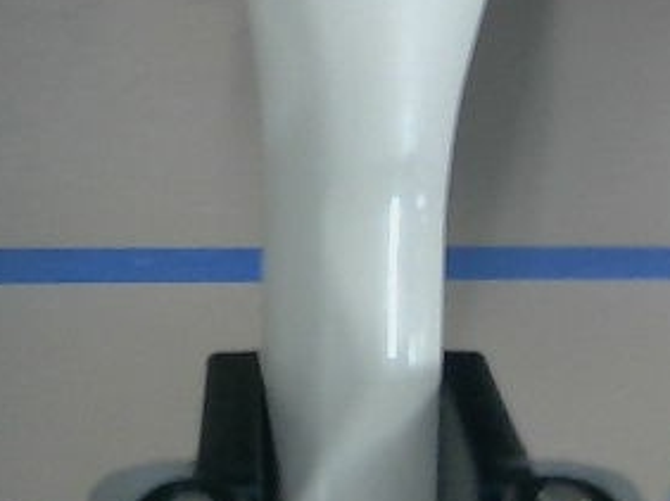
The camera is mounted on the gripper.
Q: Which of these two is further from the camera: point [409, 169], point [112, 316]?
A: The farther one is point [112, 316].
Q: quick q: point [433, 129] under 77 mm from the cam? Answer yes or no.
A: No.
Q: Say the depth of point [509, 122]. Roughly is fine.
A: Maybe 271 mm.
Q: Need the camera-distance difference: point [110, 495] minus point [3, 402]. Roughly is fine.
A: -162 mm.
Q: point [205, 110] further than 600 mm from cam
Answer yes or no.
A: No.
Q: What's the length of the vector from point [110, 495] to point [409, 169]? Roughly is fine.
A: 53 mm
